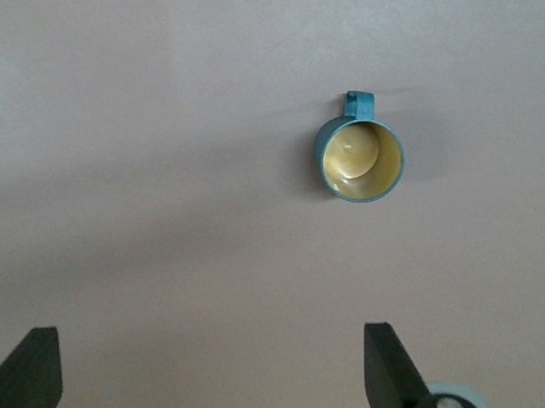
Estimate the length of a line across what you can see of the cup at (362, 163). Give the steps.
Physical span ≈ 9.9 cm
Edges: (336, 117), (382, 197)
Apparent span = √((382 − 336)² + (197 − 117)²) = 92 px
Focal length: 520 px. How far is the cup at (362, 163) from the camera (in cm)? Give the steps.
Depth = focal length × physical span ÷ apparent span = 520 × 9.9 ÷ 92 = 56.0 cm
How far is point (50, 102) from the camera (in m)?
0.604
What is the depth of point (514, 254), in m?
0.609
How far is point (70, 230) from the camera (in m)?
0.625
